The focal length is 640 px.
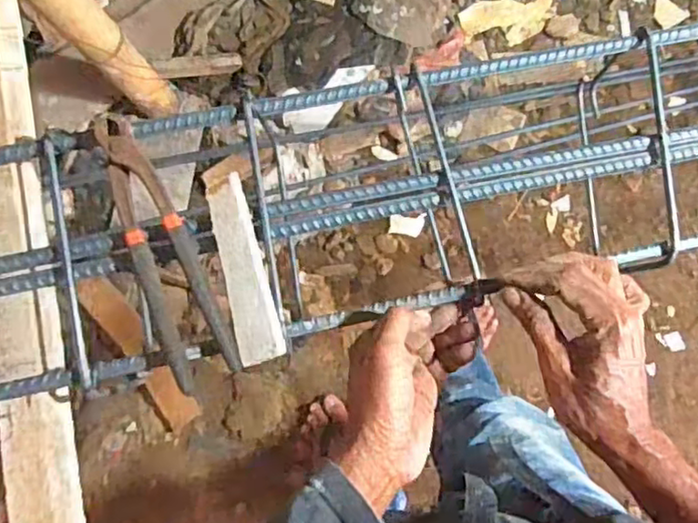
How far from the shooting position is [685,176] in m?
1.265

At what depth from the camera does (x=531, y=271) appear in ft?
1.592

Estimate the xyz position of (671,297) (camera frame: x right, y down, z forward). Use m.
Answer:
(0.647, 0.070, 1.251)

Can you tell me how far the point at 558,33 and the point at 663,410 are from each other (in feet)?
2.655

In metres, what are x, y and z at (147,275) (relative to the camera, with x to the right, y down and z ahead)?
(-0.150, 0.007, 0.508)

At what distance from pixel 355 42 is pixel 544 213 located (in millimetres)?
531

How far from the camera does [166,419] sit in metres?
1.337

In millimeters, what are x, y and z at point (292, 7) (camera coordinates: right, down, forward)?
(-114, -530, 1293)

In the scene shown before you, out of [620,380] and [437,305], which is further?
[437,305]

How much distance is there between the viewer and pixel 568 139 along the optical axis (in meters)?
1.325

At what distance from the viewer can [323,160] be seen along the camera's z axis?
1363mm

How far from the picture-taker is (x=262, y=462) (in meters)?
1.316

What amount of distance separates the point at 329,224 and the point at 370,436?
0.925 meters

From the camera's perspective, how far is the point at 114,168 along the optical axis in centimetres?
51.6

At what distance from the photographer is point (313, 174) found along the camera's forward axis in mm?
1369

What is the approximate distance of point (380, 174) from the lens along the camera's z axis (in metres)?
1.357

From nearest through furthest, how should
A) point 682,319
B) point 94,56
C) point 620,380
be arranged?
point 620,380, point 94,56, point 682,319

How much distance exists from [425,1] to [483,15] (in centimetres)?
15.4

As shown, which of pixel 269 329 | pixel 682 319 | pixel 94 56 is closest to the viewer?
pixel 269 329

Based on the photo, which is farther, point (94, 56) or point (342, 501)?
point (94, 56)

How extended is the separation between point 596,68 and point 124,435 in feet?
4.063

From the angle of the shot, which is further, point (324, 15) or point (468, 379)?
point (324, 15)

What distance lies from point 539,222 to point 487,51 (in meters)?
0.395
